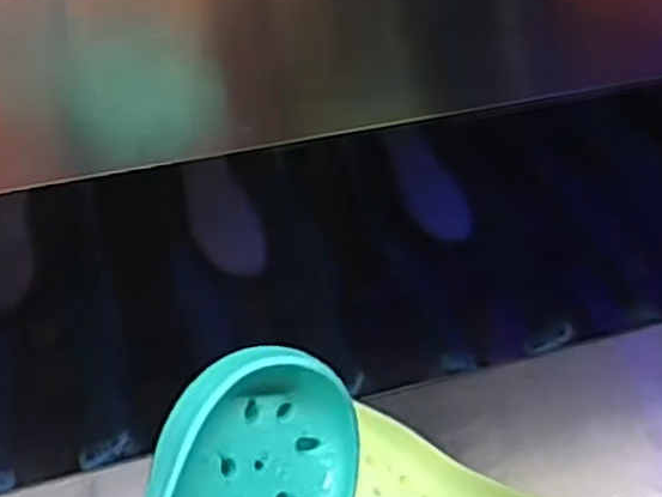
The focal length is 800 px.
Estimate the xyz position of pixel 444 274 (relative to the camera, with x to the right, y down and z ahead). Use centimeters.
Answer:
(10.1, 2.0, 75.8)

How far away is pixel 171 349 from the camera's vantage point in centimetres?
69.2

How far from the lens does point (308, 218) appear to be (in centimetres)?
75.3

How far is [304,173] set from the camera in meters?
0.752

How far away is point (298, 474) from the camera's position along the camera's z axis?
1.038 ft

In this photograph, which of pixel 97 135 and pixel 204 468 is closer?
pixel 204 468

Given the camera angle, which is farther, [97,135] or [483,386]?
[483,386]

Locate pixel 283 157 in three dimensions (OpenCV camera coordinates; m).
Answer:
(-0.046, -0.086, 0.743)

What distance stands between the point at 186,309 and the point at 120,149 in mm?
251

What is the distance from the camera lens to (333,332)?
0.741 m

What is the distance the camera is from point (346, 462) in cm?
31.6

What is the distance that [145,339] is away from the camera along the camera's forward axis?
0.684m

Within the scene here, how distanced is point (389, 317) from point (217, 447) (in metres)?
0.459

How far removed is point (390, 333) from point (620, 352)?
188mm

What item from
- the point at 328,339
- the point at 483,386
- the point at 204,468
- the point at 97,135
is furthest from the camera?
the point at 328,339

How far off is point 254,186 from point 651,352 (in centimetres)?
35.3

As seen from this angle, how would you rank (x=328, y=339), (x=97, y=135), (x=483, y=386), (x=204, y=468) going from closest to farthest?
1. (x=204, y=468)
2. (x=97, y=135)
3. (x=483, y=386)
4. (x=328, y=339)

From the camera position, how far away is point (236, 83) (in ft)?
1.700

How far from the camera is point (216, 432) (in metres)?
0.304

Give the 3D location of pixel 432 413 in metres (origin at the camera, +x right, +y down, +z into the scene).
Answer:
(0.073, 0.119, 0.642)

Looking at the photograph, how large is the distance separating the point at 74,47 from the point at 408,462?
35.2 centimetres

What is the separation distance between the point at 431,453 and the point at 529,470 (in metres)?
0.091
